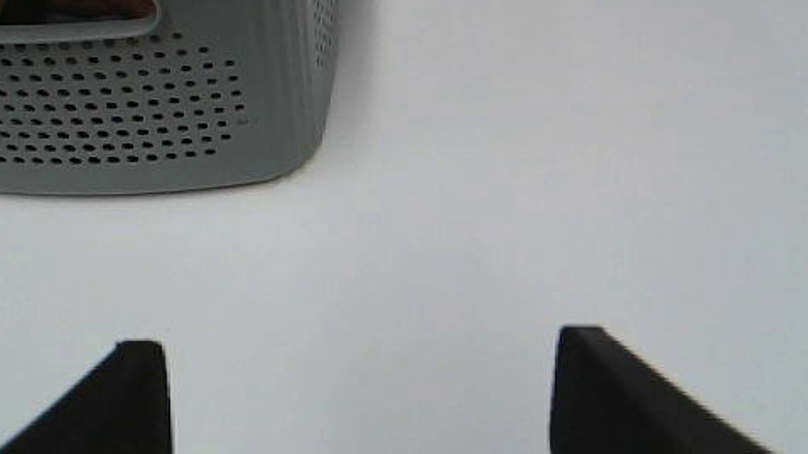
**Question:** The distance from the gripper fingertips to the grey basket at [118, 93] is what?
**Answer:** roughly 31.7 centimeters

